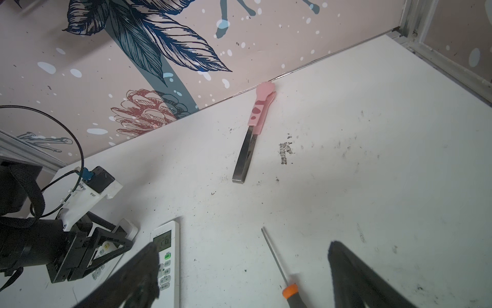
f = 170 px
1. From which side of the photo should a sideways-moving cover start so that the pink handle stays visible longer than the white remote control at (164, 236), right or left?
left
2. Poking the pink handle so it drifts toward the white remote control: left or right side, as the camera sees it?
right
